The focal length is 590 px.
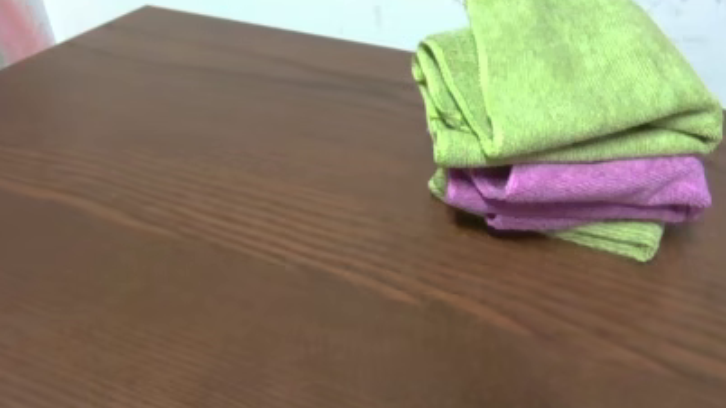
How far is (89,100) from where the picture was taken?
526 mm

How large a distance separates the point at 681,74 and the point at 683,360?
15.5 centimetres

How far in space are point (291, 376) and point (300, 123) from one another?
25.7 cm

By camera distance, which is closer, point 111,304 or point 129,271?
point 111,304

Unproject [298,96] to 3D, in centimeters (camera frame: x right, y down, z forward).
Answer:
(-5.6, -9.5, 53.6)

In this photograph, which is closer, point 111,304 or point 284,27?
point 111,304

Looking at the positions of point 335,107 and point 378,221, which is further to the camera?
point 335,107

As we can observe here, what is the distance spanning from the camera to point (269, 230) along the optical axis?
38.0 cm

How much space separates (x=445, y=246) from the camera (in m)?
0.368

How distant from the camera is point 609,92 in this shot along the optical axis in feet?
1.026

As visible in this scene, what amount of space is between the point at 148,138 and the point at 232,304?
8.08 inches

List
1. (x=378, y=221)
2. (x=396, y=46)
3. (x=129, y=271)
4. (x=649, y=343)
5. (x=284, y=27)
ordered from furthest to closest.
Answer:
(x=284, y=27), (x=396, y=46), (x=378, y=221), (x=129, y=271), (x=649, y=343)

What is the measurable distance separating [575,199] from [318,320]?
0.157 metres

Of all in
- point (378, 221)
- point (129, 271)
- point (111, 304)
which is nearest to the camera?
point (111, 304)

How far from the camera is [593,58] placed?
32.9cm

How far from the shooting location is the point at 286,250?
0.365m

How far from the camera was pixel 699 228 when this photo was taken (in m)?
0.384

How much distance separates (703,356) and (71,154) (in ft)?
1.455

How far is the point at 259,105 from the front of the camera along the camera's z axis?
0.521 metres

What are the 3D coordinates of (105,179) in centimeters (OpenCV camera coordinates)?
(-18.0, -1.6, 42.7)

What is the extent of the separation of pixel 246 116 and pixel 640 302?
339 mm

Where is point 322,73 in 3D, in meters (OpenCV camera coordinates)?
(-0.038, -0.125, 0.580)

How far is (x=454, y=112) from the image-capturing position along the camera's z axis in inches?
12.80
